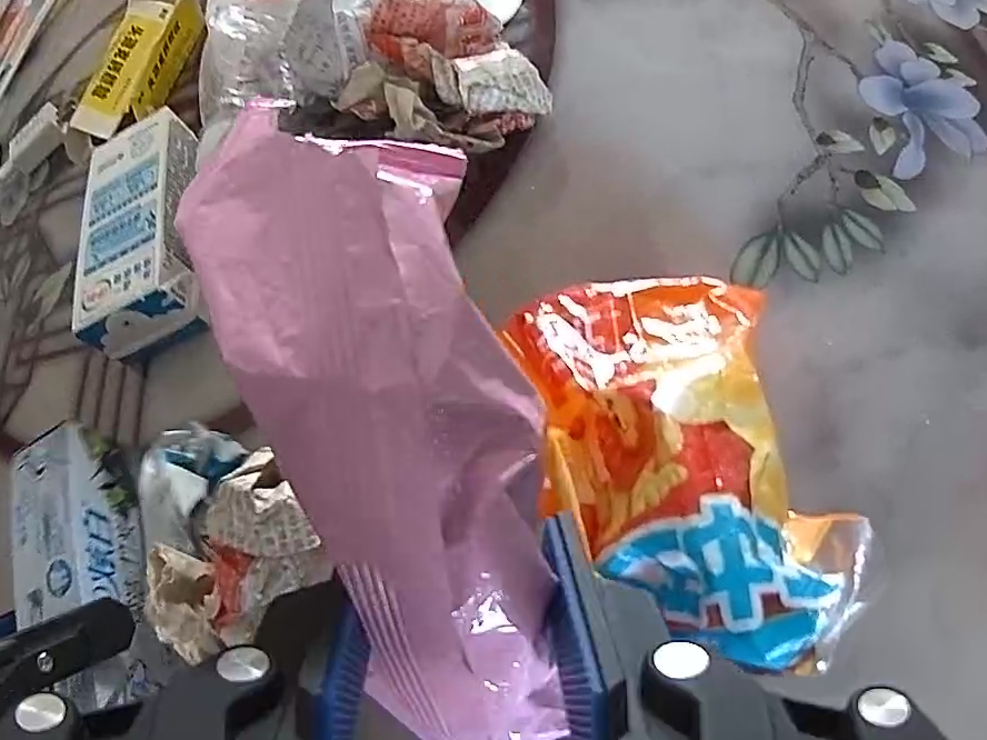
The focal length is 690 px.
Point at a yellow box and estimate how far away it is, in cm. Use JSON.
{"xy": [146, 53], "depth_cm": 32.8}
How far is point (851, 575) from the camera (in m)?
0.121
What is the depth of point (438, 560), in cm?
9.0
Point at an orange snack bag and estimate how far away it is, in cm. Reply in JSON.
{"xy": [661, 432], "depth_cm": 13.9}
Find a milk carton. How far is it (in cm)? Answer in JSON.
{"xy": [135, 232], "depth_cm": 26.3}
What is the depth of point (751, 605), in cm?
11.4
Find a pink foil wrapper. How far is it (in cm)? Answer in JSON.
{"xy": [357, 352], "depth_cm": 8.6}
